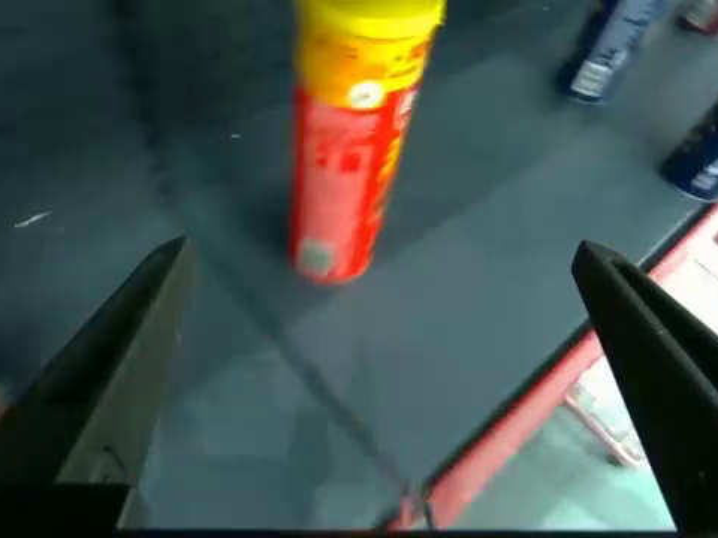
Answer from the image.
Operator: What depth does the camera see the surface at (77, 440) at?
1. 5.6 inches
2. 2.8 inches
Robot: 2.
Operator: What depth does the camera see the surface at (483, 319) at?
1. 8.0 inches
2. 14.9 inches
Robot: 2.
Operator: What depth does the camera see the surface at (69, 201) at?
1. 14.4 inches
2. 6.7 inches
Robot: 1.
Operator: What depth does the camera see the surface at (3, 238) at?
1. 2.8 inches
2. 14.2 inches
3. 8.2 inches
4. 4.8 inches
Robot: 2.
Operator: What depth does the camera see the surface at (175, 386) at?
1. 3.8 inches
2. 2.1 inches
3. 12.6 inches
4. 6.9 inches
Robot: 3.
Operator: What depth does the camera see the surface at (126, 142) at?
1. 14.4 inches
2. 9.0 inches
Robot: 1.
